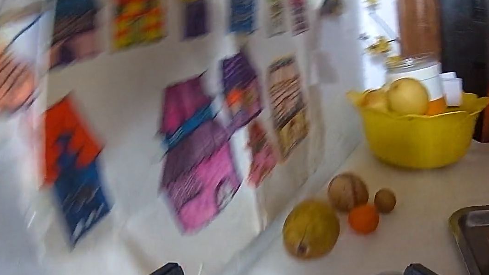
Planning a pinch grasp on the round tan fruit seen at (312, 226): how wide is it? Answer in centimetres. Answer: 5.6 centimetres
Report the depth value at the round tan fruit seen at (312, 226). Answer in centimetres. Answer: 31.4 centimetres
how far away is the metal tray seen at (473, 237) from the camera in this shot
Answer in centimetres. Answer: 33.0 centimetres
